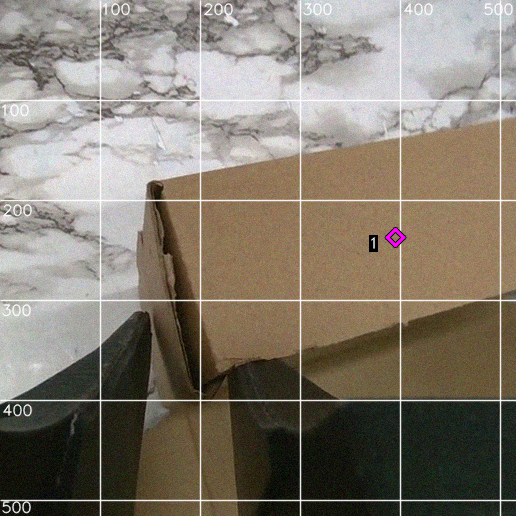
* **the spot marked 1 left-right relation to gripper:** Right.
